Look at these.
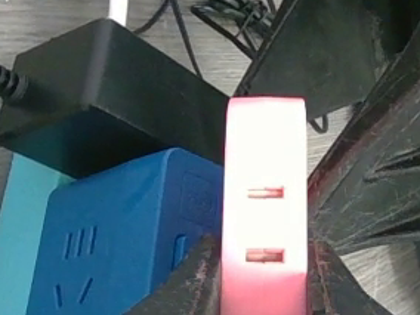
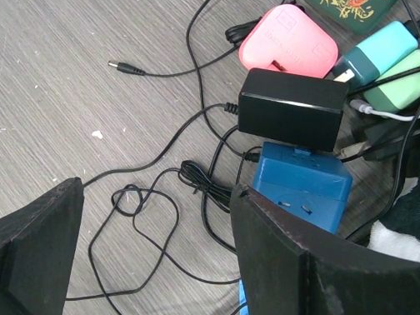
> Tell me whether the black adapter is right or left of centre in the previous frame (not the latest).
Left
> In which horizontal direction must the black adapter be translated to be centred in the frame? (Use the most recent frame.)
Left
